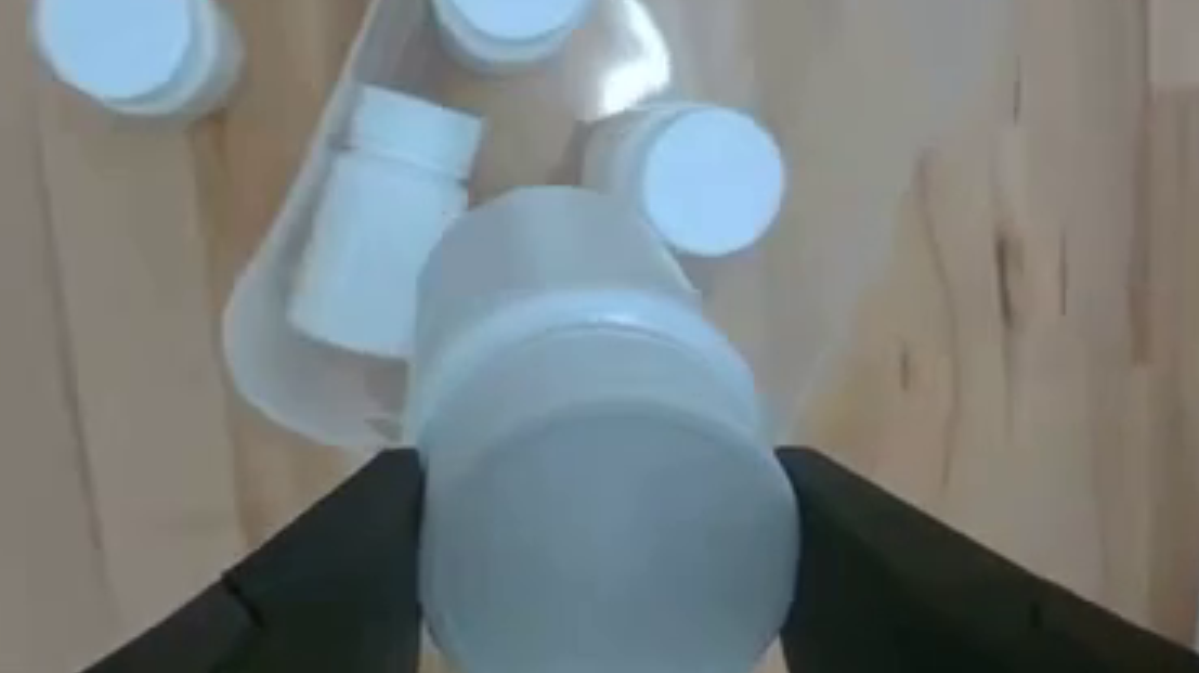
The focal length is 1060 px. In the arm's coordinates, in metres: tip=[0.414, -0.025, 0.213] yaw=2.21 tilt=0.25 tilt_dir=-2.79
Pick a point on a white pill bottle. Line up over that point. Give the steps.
White pill bottle: pixel (589, 482)
Going straight down, the gripper lands at: (601, 489)
Gap right in the picture: about -0.004 m
Gap up in the picture: about 0.005 m
Picture right, in the arm's axes = (cos(yaw), sin(yaw)) = (cos(2.21), sin(2.21)) = (-0.597, 0.803)
Picture up, in the arm's axes = (-sin(yaw), cos(yaw)) = (-0.803, -0.597)
Move = gap right * picture right + gap up * picture up = -0.004 * (-0.597, 0.803) + 0.005 * (-0.803, -0.597) = (-0.002, -0.006) m
New position = tip + move = (0.414, -0.025) + (-0.002, -0.006) = (0.412, -0.031) m
Distance to move = sqrt((-0.002)^2 + (-0.006)^2) = 0.006 m
Lined up before the move (within 0.02 m)? 0.006 < 0.02, so yes
